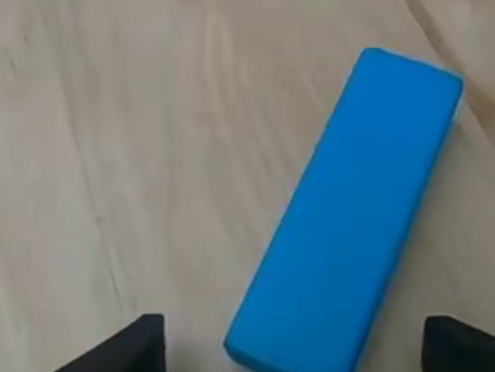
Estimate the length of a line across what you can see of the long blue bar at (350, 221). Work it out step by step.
True span ≈ 2.4 cm
Edge pixels: (291, 196), (405, 244)
Span in pixels = √((405 - 291)² + (244 - 196)²) = 124 px
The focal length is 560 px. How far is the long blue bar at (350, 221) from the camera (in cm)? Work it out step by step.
Distance from the camera = focal length × true span / span in pixels = 560 × 2.4 / 124 = 10.8 cm
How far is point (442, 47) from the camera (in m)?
0.141
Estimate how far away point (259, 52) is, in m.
0.144
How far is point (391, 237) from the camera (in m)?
0.108
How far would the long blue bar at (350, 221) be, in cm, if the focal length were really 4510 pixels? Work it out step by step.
Distance from the camera = focal length × true span / span in pixels = 4510 × 2.4 / 124 = 87.3 cm
